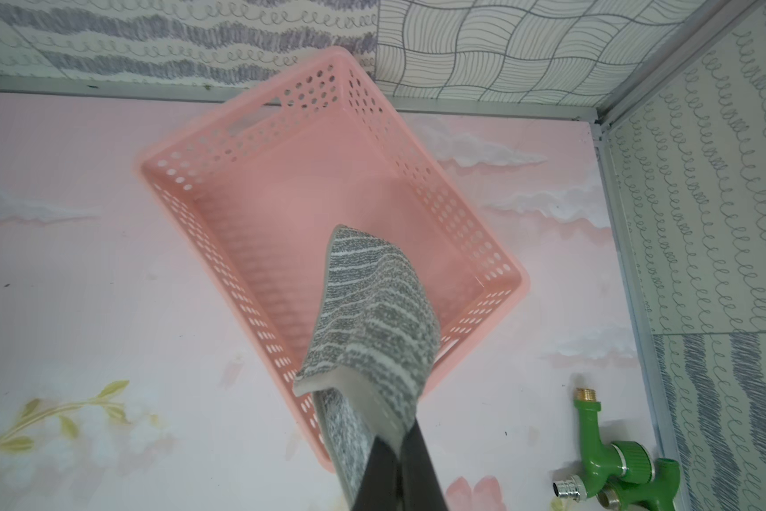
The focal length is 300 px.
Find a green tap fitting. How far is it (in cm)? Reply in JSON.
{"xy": [654, 495], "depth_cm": 32.8}
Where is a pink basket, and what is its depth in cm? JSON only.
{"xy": [267, 174], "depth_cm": 38.4}
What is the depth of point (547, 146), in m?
0.453
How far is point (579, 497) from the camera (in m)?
0.326
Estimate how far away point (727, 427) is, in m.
0.351
